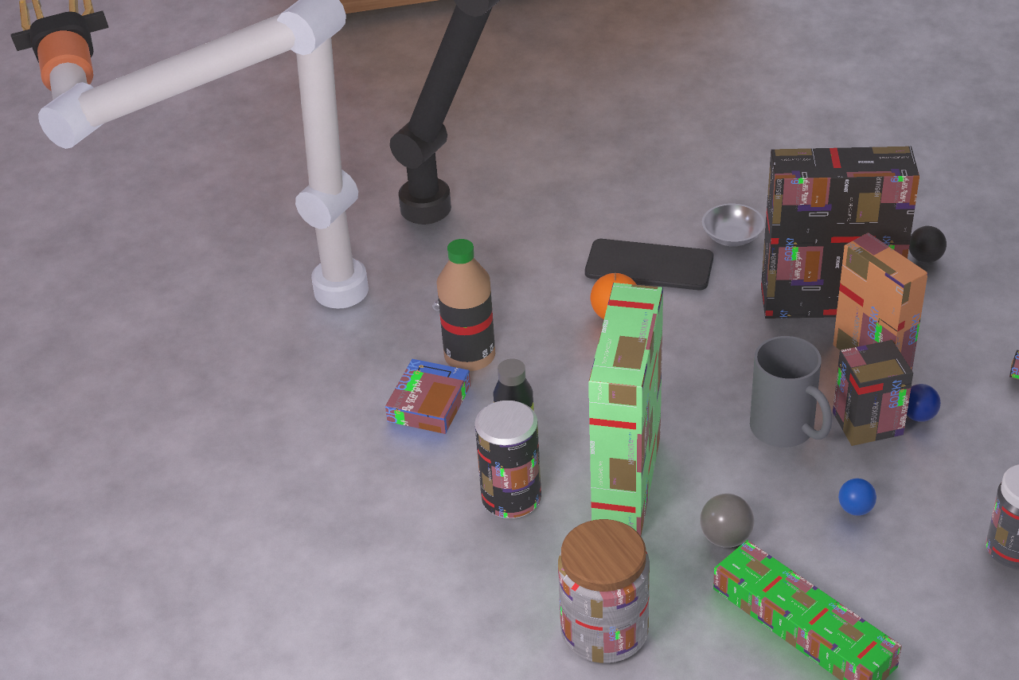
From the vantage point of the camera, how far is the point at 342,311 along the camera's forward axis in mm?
2021

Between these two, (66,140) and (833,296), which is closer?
(66,140)

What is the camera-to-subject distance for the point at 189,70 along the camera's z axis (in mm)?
1772

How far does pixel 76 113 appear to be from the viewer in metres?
1.780

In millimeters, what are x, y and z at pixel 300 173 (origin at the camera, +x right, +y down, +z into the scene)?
(-292, -232, 2246)

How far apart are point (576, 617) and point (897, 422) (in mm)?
471

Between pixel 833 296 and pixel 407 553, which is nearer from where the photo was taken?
pixel 407 553

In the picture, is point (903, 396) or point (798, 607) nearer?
point (798, 607)

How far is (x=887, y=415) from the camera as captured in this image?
1785 millimetres

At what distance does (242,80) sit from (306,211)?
1.876 feet

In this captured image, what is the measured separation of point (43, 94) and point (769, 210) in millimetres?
1162

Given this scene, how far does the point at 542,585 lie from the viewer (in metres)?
1.678

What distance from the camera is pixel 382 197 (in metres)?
2.197

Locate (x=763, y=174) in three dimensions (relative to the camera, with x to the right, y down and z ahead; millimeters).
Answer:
(346, -225, 2193)

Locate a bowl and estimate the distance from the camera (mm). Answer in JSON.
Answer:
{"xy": [732, 224], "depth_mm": 2108}

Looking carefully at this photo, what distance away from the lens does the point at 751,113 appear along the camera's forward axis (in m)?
2.303

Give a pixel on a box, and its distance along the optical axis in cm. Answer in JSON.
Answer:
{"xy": [626, 404], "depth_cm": 159.1}

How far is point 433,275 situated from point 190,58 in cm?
45.0

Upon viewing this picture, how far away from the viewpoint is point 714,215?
2105 mm
